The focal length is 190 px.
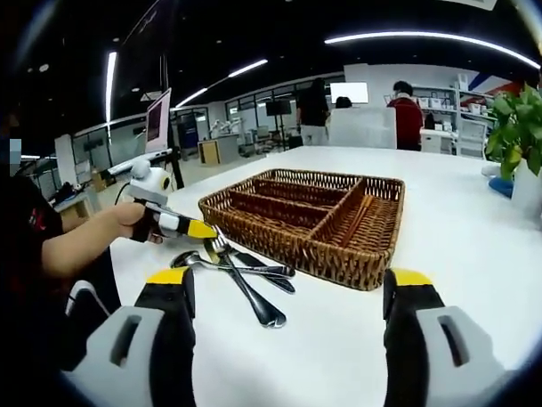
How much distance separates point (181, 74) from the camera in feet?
11.385

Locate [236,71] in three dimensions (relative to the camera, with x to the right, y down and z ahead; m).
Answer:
(-0.981, -3.427, 4.018)

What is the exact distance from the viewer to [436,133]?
189.0 centimetres

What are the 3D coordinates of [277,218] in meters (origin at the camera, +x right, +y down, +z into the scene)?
(0.011, 0.028, 0.348)

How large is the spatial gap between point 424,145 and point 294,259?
3.039 m

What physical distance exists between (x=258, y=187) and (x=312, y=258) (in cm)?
30.1

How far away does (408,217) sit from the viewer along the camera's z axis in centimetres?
29.1

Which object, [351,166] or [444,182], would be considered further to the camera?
[351,166]

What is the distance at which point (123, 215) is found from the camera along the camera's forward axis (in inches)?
9.55

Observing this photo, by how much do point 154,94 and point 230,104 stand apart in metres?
2.741

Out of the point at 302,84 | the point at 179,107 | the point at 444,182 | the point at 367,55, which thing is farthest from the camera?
the point at 179,107

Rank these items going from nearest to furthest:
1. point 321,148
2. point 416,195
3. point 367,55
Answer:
point 416,195
point 321,148
point 367,55

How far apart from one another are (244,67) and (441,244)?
5.215 m

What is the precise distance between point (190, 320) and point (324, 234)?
0.688 ft

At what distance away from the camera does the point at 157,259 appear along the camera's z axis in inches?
10.92

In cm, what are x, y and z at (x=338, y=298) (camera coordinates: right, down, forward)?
(7.2, 10.6, 17.8)

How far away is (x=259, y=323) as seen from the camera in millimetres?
164

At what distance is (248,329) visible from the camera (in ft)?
0.515

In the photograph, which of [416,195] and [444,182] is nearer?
[416,195]

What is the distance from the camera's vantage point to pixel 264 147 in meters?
5.170

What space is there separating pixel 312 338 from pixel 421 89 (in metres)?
5.139

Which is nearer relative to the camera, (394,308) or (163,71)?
(394,308)

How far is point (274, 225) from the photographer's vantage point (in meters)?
0.335
